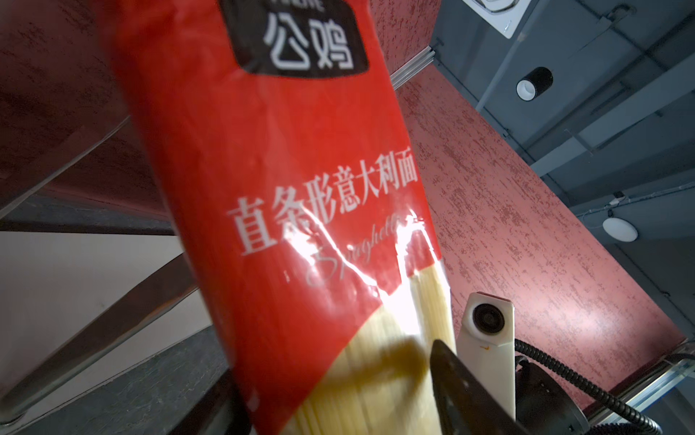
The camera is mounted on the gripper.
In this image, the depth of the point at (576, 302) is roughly 66.1 cm.
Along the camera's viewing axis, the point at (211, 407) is 6.5 cm out.
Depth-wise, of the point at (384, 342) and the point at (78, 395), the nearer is the point at (384, 342).
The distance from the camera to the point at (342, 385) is 6.9 cm.
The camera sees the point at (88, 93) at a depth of 36.6 cm.
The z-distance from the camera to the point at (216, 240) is 6.1 cm.
